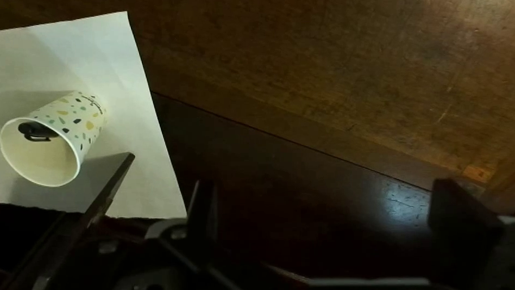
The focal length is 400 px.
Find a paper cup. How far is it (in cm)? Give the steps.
Location: (46, 160)
Edge pixels: (43, 107), (74, 177)
Span in the image = sqrt((74 - 43)^2 + (177 - 107)^2) = 77 px
Actual span ≈ 8.6 cm
Depth = focal length * actual span / span in the image = 400 * 8.6 / 77 = 44.7 cm
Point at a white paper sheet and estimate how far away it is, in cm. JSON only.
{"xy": [20, 65], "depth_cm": 51.3}
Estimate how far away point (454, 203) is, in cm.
14.1
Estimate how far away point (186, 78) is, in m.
0.50
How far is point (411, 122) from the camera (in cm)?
49.8
